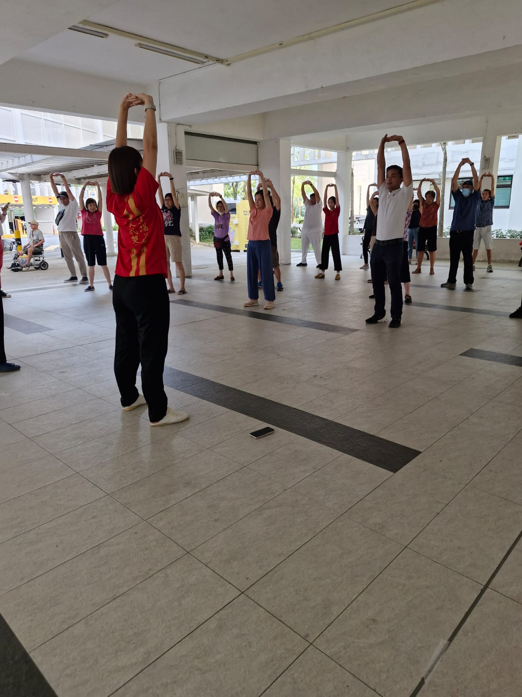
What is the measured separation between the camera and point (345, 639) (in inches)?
59.6

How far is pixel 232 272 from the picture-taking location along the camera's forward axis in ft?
35.1

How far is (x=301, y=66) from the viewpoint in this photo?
704 centimetres

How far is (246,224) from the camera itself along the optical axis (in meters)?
18.5

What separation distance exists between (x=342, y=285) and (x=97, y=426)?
6533 millimetres

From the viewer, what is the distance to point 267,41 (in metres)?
6.87

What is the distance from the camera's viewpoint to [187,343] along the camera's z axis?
16.6 ft

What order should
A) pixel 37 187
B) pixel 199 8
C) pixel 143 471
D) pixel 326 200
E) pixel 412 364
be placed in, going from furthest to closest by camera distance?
1. pixel 37 187
2. pixel 326 200
3. pixel 199 8
4. pixel 412 364
5. pixel 143 471

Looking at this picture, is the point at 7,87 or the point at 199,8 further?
the point at 7,87

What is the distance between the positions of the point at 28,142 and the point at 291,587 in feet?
42.4

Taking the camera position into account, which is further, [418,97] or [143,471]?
[418,97]

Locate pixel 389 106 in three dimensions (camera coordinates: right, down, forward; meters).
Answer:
(2.73, -5.13, 10.23)

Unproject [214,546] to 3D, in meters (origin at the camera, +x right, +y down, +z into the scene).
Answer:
(-0.19, 0.80, 1.95)

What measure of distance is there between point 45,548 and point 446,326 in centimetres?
480

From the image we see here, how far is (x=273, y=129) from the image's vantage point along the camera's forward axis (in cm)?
1193

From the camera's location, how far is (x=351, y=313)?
21.0ft

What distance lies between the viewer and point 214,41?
683 cm

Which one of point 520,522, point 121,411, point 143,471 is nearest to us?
point 520,522

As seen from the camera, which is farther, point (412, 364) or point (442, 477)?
point (412, 364)

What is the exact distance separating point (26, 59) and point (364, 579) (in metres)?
8.87

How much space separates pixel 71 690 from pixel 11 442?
6.00ft

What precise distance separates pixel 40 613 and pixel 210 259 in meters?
14.5

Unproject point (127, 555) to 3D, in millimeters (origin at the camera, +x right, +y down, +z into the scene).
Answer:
(-529, 819, 1907)
